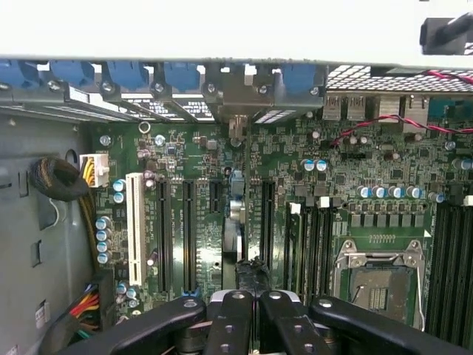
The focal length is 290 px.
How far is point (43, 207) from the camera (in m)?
0.18
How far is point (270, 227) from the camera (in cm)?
23.0
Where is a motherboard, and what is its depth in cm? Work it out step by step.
Location: (334, 208)
Opposite edges: (97, 209), (438, 214)
Size in pixels = √((438 - 97)² + (214 - 209)²) = 341 px
Real size ≈ 27.5 cm
Depth = focal length × real size / size in pixels = 290 × 27.5 / 341 = 23.4 cm
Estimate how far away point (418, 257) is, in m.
0.24
